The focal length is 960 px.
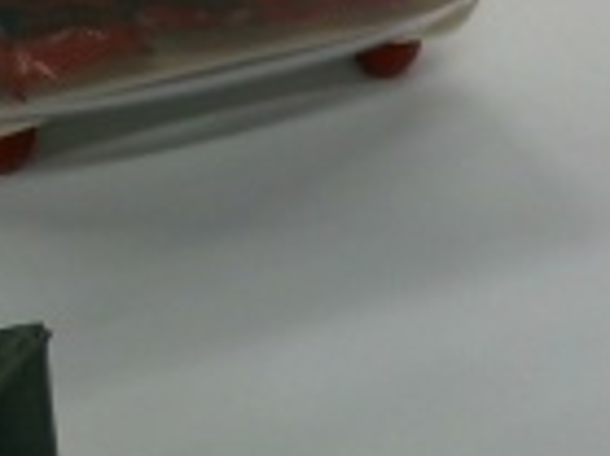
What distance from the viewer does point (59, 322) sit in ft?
0.57

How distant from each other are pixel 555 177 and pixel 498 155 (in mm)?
14

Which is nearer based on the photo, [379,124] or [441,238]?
[441,238]

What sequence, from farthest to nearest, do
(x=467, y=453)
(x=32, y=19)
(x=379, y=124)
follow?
1. (x=379, y=124)
2. (x=32, y=19)
3. (x=467, y=453)

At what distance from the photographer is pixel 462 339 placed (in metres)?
0.17

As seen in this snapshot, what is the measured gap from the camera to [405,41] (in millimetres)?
228

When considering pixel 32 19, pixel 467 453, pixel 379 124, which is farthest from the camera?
pixel 379 124

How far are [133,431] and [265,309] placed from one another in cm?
3.5

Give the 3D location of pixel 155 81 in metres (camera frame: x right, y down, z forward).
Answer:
(-0.029, -0.028, 0.191)

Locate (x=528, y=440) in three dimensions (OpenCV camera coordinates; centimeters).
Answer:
(3.8, 3.6, 15.6)

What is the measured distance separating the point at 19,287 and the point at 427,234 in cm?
8.0

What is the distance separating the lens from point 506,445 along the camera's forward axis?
15.5 centimetres

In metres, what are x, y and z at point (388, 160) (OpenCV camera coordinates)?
(0.019, -0.015, 0.211)

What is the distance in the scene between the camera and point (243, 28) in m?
0.19

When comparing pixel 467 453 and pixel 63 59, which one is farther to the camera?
pixel 63 59

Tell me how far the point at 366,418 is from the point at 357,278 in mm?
33

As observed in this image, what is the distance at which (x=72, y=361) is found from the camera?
0.17m

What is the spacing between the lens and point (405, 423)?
158 millimetres

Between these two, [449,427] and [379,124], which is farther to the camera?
[379,124]

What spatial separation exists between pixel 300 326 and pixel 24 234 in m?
0.06

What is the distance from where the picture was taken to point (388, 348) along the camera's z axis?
0.17 m

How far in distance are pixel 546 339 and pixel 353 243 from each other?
4.3 centimetres

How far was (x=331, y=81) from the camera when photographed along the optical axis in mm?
233
